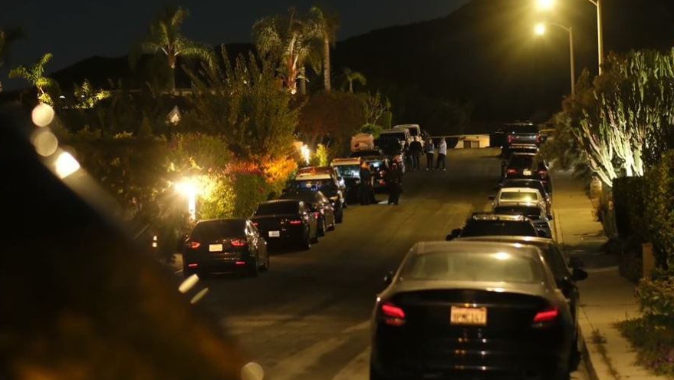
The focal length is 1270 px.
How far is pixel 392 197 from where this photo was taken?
53386 millimetres

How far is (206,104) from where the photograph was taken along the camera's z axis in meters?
50.7

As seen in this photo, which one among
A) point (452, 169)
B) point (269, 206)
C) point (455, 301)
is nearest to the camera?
point (455, 301)

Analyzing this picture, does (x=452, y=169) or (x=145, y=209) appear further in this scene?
(x=452, y=169)

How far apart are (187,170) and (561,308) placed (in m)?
26.9

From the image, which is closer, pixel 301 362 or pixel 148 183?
pixel 301 362

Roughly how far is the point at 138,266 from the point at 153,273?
0.18ft

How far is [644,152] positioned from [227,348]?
28723mm

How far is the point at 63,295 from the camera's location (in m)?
2.78

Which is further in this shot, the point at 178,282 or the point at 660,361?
the point at 660,361

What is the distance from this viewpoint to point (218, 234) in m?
29.9

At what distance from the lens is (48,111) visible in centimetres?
329

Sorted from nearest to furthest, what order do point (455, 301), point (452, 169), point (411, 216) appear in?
point (455, 301) → point (411, 216) → point (452, 169)

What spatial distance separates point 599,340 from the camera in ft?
54.6

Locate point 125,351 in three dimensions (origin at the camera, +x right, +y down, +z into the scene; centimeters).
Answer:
(-47, 36, 283)

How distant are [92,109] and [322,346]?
1383 inches

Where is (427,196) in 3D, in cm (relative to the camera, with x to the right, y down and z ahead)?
(402, 31, 5636)

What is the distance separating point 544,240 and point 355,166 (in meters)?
36.7

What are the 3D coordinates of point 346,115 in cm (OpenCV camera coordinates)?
(59, -440, 7486)

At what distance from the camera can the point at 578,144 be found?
139 ft

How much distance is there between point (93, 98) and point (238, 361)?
196 feet

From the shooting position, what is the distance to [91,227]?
297cm

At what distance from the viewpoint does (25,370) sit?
2.44 metres
